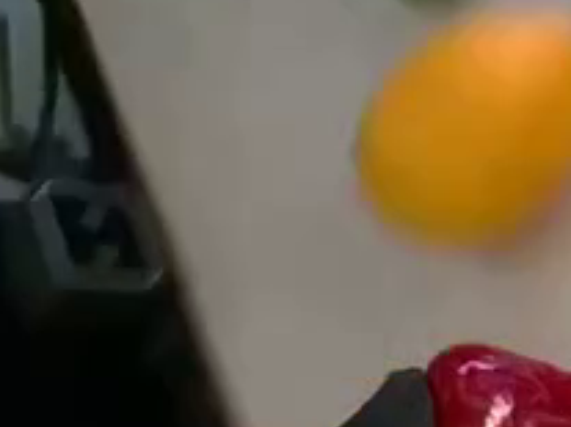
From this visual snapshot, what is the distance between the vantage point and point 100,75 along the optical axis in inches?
17.03

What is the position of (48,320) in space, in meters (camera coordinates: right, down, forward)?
(-0.085, 0.041, 0.358)

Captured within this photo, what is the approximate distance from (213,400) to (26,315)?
0.247ft

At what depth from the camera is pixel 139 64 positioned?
416 millimetres

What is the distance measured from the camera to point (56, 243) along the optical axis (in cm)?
35.4

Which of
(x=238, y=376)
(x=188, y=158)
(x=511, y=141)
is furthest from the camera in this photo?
(x=188, y=158)

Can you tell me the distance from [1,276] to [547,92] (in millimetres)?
230

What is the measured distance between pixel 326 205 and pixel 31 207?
109 mm

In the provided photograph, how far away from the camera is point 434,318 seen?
0.972 feet

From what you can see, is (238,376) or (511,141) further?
(238,376)

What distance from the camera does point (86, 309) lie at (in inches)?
14.15

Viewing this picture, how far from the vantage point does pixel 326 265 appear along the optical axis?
12.96 inches

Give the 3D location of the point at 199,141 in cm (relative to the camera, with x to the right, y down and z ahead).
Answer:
(-3.2, -2.9, 38.2)

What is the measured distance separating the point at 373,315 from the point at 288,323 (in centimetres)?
3.8

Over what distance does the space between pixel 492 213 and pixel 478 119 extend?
28 mm

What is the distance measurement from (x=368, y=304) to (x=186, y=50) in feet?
0.480

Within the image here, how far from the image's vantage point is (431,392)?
96 mm

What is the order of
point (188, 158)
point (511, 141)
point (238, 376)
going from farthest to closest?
point (188, 158)
point (238, 376)
point (511, 141)

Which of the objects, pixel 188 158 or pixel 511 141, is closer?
pixel 511 141

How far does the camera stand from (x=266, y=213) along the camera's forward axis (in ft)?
1.156

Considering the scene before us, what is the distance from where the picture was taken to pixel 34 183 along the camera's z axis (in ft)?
1.231

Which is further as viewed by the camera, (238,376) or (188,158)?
(188,158)

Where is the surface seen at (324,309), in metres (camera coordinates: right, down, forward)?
(0.015, 0.035, 0.327)
